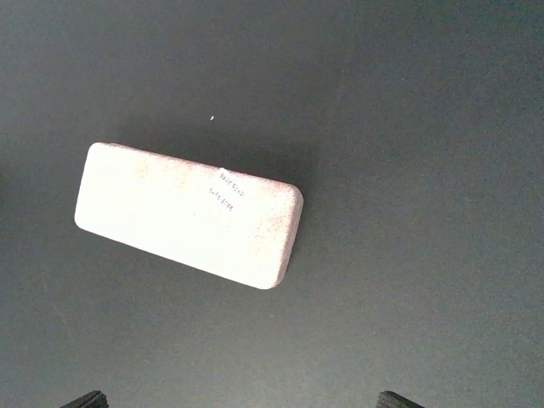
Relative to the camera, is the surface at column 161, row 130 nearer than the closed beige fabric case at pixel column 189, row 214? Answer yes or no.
No.
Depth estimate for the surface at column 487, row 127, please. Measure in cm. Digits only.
22.5
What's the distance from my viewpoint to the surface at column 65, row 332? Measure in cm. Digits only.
29.7
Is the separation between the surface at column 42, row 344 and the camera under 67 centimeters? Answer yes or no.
Yes.
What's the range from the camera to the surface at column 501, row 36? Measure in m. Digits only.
0.225
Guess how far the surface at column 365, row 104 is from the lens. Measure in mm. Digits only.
243
